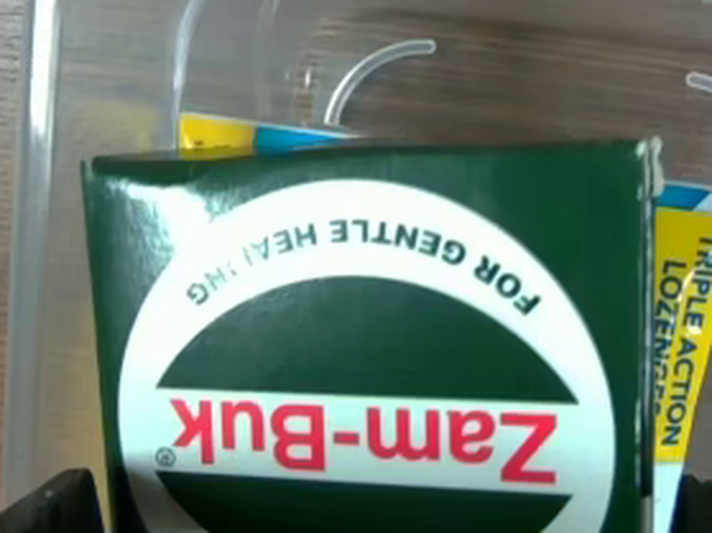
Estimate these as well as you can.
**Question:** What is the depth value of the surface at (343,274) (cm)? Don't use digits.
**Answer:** Nine centimetres

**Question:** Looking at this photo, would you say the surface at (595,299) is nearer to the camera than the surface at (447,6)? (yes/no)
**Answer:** Yes

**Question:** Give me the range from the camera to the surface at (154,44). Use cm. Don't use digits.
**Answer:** Nineteen centimetres

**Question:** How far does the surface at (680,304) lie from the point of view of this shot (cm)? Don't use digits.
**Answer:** Eleven centimetres

